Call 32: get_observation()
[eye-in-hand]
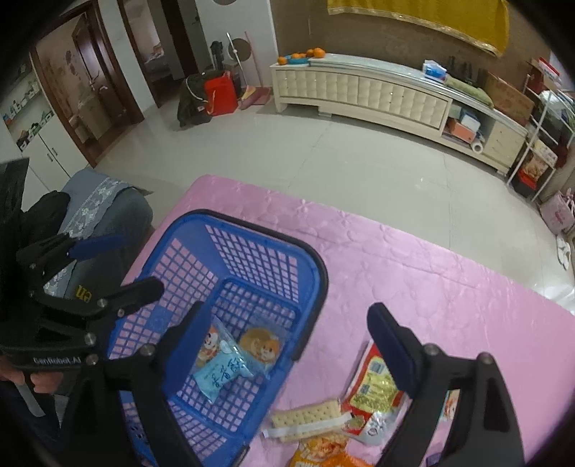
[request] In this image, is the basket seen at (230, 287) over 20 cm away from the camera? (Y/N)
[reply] Y
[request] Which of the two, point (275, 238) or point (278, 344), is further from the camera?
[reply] point (278, 344)
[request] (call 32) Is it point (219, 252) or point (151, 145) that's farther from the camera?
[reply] point (151, 145)
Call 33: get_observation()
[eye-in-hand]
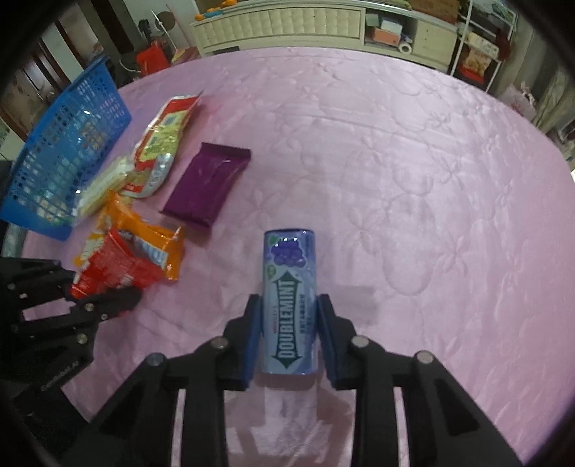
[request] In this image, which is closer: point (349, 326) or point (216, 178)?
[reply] point (349, 326)
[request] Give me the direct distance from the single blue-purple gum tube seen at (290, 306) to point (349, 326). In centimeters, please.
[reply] about 3.1 cm
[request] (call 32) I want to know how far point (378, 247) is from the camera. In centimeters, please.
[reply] about 30.9 cm
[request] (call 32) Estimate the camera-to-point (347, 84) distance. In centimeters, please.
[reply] about 98.9 cm
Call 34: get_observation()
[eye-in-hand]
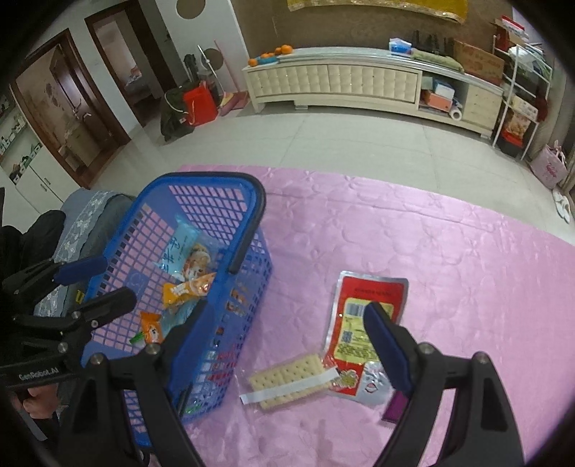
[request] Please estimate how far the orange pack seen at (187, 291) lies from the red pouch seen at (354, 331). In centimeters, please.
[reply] about 18.0 cm
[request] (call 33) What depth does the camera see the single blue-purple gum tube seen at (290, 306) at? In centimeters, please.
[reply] about 10.6 cm
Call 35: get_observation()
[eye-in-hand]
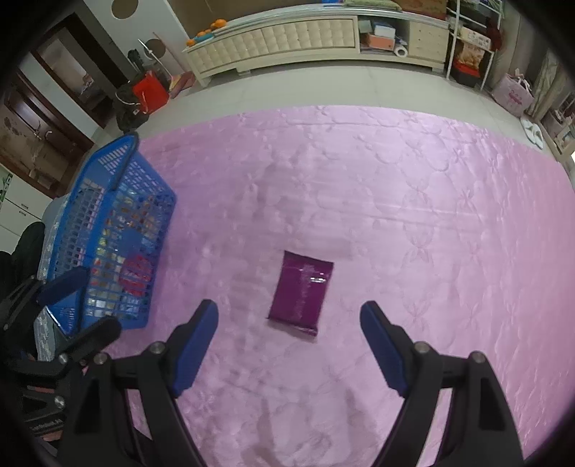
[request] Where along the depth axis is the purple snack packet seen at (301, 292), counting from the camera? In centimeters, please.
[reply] about 21.3 cm
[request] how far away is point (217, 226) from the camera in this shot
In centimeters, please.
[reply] about 26.7 cm
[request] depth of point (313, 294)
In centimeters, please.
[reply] about 21.0 cm
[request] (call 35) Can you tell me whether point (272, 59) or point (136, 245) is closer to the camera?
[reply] point (136, 245)
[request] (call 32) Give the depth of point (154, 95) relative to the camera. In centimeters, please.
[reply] about 182.6 cm
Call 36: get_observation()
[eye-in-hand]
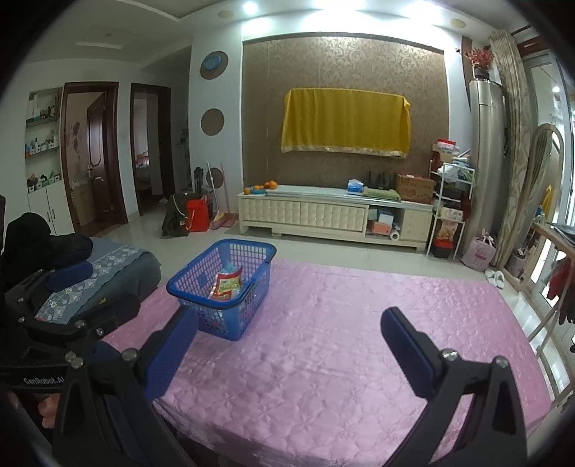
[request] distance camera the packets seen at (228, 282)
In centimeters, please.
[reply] about 50.9 cm
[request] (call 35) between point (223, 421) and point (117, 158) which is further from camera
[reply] point (117, 158)
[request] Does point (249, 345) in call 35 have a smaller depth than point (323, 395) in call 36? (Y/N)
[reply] Y
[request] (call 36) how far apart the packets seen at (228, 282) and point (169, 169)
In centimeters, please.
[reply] about 342.9 cm
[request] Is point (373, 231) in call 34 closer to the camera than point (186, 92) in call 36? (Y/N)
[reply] Y
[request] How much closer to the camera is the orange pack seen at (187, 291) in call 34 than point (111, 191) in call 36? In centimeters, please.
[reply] 196.5 cm
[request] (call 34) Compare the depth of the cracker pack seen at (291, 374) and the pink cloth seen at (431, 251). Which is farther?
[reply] the pink cloth
